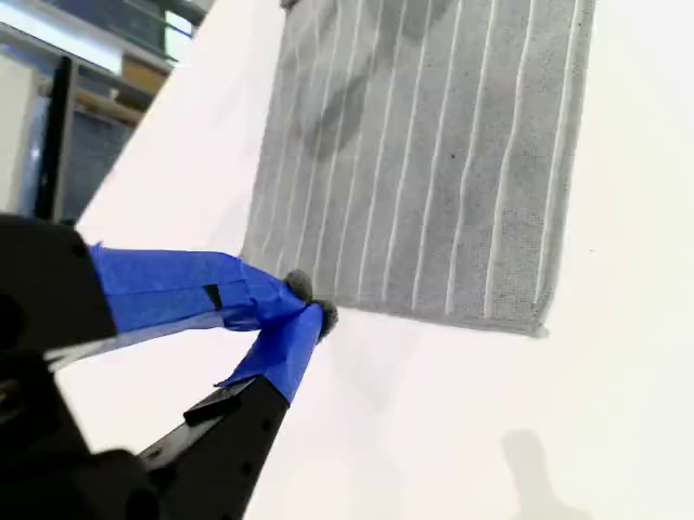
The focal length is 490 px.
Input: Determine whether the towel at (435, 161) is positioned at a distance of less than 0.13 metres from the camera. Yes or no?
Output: No.
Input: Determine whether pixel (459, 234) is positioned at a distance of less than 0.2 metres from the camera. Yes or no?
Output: No.
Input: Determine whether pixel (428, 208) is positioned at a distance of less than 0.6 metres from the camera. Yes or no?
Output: Yes.
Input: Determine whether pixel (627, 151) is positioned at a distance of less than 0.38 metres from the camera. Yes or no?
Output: Yes.
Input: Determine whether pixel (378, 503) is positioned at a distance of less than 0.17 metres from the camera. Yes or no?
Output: No.
